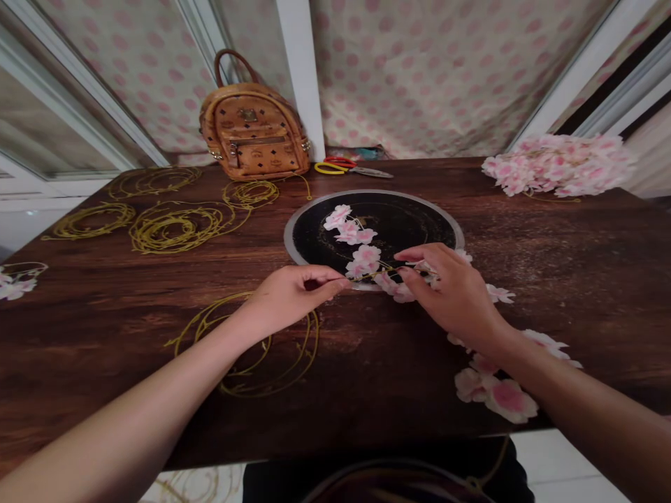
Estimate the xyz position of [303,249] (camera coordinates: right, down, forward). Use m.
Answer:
(-0.052, -0.005, 0.366)

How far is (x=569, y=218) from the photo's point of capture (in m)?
0.394

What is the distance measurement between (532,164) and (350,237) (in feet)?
1.488

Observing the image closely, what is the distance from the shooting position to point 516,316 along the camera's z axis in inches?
10.66

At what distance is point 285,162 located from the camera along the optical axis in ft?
1.579

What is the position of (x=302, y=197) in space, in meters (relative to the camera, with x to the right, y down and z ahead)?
(-0.071, -0.154, 0.473)

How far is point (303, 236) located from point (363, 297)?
176 millimetres

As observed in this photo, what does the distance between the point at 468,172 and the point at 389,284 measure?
1.624 feet

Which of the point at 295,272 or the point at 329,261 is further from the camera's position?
the point at 329,261

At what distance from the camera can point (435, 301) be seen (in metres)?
0.203

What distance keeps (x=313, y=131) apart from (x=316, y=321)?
21.78 inches

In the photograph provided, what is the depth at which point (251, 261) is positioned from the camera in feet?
1.161

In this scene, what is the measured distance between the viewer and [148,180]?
0.549 metres

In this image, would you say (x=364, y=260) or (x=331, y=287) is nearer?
(x=331, y=287)

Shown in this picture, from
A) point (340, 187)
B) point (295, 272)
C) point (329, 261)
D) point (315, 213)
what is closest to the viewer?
point (295, 272)

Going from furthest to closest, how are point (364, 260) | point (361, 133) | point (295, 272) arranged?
point (361, 133) → point (364, 260) → point (295, 272)

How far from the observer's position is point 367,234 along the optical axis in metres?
0.363

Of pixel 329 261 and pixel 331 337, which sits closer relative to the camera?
pixel 331 337

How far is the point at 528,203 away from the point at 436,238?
0.840 feet

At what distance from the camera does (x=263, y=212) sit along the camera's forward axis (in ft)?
1.440

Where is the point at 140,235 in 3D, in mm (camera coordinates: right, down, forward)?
(-337, -36, 399)

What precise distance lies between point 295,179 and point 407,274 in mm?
435

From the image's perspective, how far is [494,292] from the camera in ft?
0.901
